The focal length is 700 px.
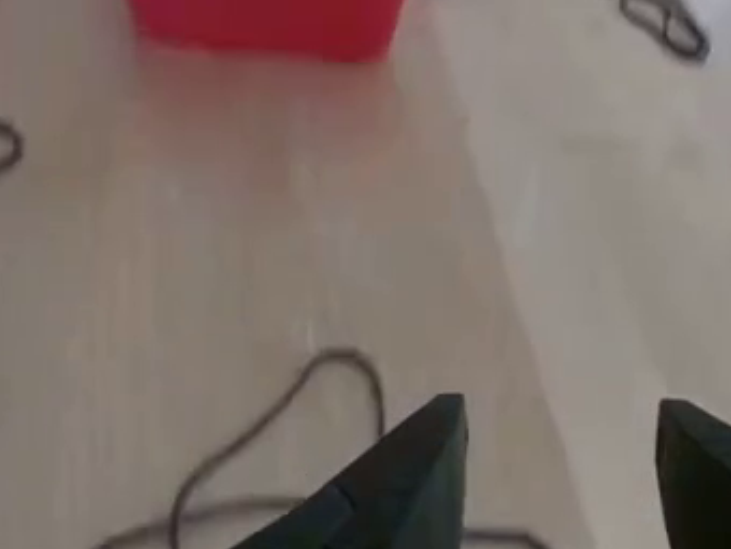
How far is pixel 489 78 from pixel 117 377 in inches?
8.69

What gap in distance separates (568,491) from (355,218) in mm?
128

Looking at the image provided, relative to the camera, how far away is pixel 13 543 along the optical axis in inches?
7.42

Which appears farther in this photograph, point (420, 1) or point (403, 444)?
point (420, 1)

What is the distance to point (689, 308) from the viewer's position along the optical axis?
26.3 cm

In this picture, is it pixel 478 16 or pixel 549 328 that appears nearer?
pixel 549 328

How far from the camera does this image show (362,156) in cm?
29.5

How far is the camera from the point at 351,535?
0.063m

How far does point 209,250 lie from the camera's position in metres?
0.254

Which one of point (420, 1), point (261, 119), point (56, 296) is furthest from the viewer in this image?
point (420, 1)

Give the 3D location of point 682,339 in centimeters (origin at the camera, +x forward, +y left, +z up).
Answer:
(25.2, -12.2, -2.5)

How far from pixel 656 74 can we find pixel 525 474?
26.1cm

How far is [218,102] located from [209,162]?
0.118ft

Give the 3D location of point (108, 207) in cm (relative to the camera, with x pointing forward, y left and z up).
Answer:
(26.2, 8.6, 2.3)

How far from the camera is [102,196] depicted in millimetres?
264

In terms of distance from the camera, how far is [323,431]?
0.706 ft

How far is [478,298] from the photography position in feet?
0.834

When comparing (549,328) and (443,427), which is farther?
(549,328)

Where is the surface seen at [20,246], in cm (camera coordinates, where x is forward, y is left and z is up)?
(24.7, 10.7, 0.8)

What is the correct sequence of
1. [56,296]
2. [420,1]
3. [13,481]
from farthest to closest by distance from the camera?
1. [420,1]
2. [56,296]
3. [13,481]

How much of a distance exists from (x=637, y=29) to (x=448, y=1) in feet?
0.383

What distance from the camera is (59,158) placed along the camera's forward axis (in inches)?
10.79
